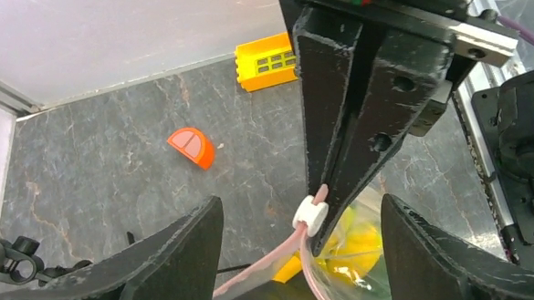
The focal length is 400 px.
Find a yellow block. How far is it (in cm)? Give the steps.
Pixel: (267, 65)
Endpoints: (258, 39), (271, 87)
Size in pixels = √((271 - 258)² + (87 - 39)²) = 50 px
Physical size ≈ 7.4 cm
Distance from the camera = focal length · physical size / size in pixels = 400 · 7.4 / 50 = 59.2 cm
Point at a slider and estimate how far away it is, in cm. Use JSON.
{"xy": [311, 212], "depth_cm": 16.9}
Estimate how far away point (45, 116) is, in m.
0.670
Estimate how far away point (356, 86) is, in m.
0.145
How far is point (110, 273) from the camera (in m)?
0.078
